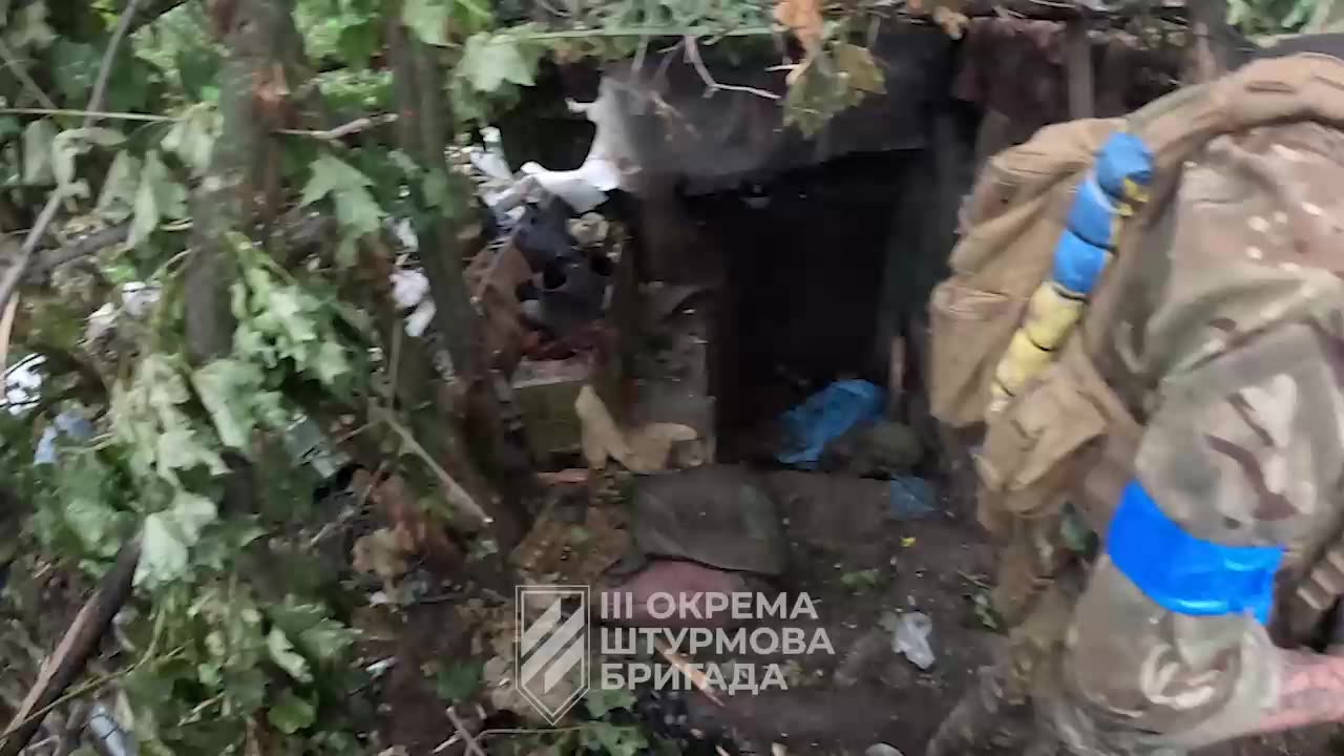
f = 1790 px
distance from pixel (668, 494) to the blue plastic bag located at (826, 419) is roughly 0.83 m
Checking the blue plastic bag located at (826, 419) against pixel (352, 526), the one with less depth is pixel (352, 526).
In terms of distance to the camera, between pixel (668, 494) and pixel (1237, 578) the larger belongs to pixel (668, 494).
Seen from the camera, pixel (667, 234) lies at a depth of 3.90 m.
A straight line from pixel (1237, 578) to pixel (667, 234) would be 2.05 m long.
